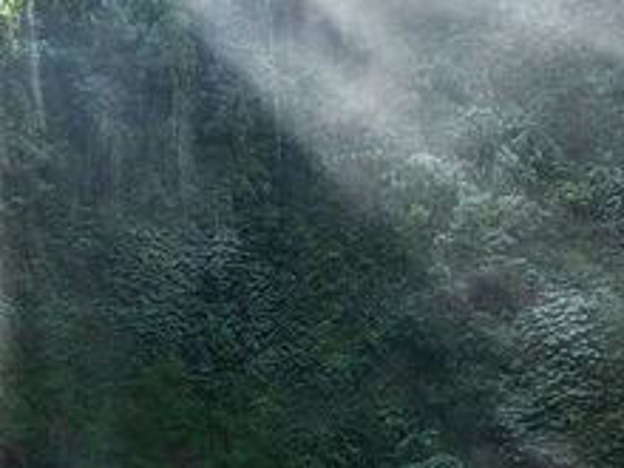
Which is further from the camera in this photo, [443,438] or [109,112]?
[109,112]

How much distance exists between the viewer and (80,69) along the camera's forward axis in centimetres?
2075

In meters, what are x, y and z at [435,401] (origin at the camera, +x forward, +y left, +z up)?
(17.59, -2.57, -3.65)

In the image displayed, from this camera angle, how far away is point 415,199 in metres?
20.2

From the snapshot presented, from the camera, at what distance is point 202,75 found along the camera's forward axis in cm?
2240

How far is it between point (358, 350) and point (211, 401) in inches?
141

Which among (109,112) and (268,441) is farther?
(109,112)

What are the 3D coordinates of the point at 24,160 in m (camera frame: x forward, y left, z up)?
(18.24, 6.76, 1.76)

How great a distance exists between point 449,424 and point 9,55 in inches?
535

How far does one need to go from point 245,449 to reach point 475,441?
473 centimetres

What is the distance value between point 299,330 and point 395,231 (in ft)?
11.0

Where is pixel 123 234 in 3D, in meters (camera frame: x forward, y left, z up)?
(19.15, 4.61, 0.01)

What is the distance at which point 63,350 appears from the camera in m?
16.5

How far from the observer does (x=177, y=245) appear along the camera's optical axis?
19504 mm

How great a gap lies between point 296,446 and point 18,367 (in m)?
6.26

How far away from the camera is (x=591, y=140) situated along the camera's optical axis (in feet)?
70.1

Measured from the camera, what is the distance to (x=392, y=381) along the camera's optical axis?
59.2 ft

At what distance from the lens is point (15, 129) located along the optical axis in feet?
60.8

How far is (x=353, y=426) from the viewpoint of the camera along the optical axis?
57.4ft

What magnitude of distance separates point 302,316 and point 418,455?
170 inches
